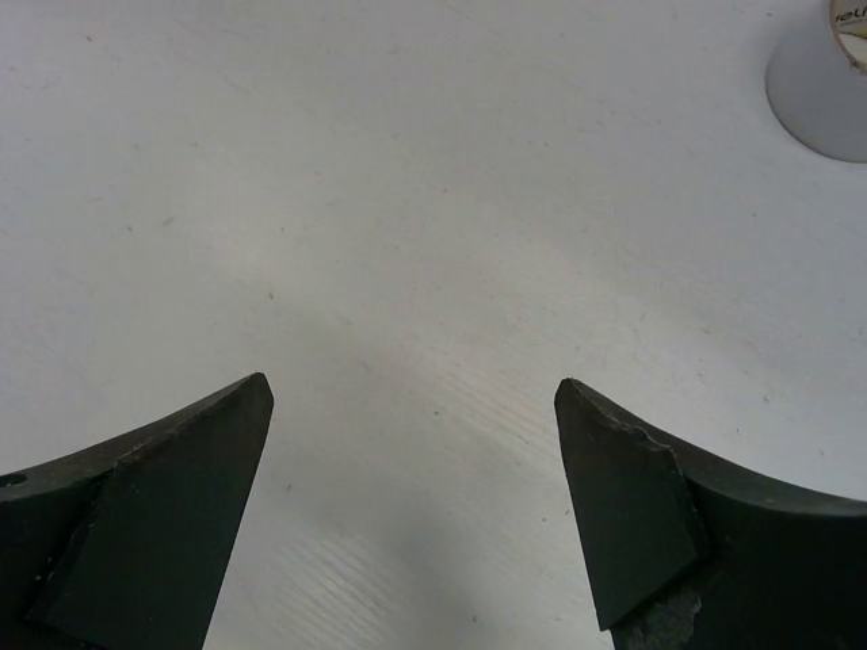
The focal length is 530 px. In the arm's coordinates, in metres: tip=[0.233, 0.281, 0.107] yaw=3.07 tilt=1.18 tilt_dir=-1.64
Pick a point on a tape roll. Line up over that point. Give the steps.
Tape roll: at (817, 68)
Where the gripper would land: (422, 430)
Offset right in the picture ~ 0.185 m
Offset up in the picture ~ 0.165 m
Picture right, in the arm's axes = (cos(yaw), sin(yaw)) = (cos(3.07), sin(3.07)) = (-0.997, 0.072)
Picture up, in the arm's axes = (-sin(yaw), cos(yaw)) = (-0.072, -0.997)
Move = offset right * picture right + offset up * picture up = 0.185 * (-0.997, 0.072) + 0.165 * (-0.072, -0.997) = (-0.196, -0.151) m
New position = tip + move = (0.233, 0.281) + (-0.196, -0.151) = (0.037, 0.130) m
Length of the move = sqrt((-0.196)**2 + (-0.151)**2) = 0.247 m
Lined up to begin with (within 0.02 m)? 0.247 >= 0.02, so no
